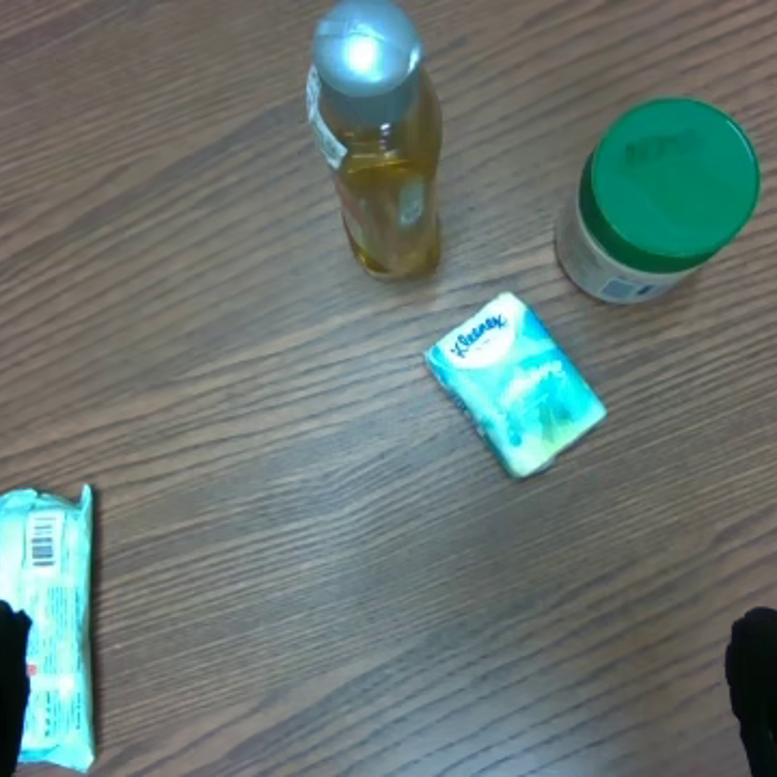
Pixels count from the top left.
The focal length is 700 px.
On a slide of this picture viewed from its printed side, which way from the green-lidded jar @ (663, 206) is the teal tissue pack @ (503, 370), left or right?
left
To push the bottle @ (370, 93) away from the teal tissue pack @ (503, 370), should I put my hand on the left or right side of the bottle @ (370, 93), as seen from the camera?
right
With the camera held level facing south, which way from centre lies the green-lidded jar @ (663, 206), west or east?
west
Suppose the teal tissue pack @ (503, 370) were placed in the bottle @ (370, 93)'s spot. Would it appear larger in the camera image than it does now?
yes
